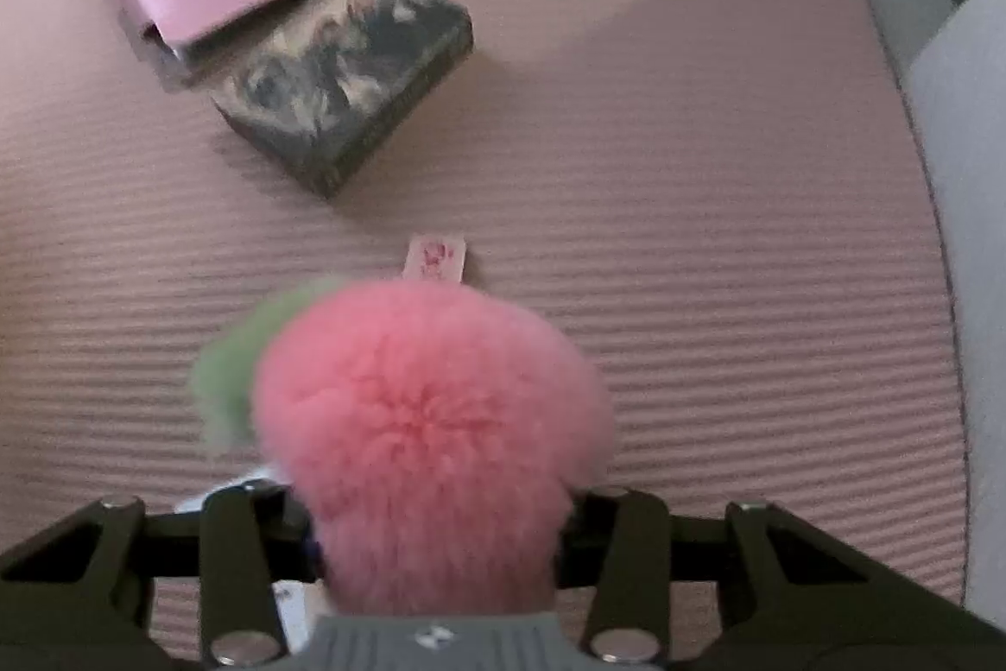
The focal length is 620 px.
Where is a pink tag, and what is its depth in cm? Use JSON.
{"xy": [436, 258], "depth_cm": 18.8}
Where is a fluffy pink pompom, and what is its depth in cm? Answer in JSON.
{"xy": [431, 418], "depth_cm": 9.3}
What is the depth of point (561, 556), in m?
0.091
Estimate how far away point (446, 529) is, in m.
0.086
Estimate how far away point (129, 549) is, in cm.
7.0
